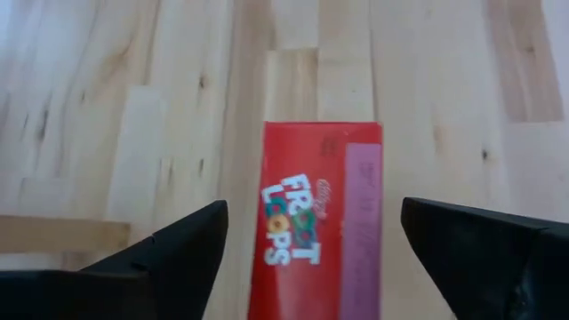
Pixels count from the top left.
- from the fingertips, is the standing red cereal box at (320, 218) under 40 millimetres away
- yes
